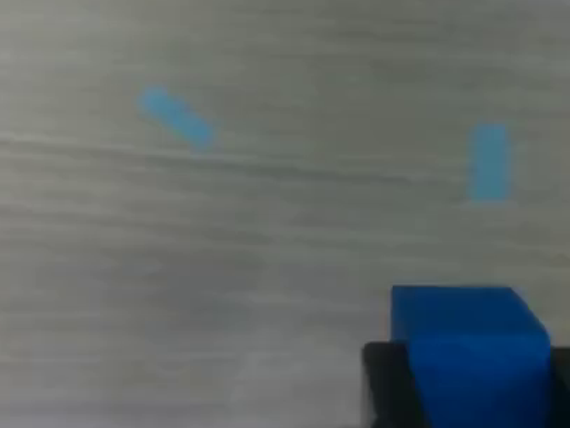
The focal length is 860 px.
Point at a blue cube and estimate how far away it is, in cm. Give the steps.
Pixel: (479, 348)
Opposite edges: (410, 359), (549, 359)
Size in the image = 549 - 410 = 139 px
Physical size ~ 2.4 cm
Distance from the camera = focal length * physical size / size in the image = 860 * 2.4 / 139 = 14.8 cm
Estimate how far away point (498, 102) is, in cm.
25.0
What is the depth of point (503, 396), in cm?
14.7
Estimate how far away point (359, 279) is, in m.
0.262
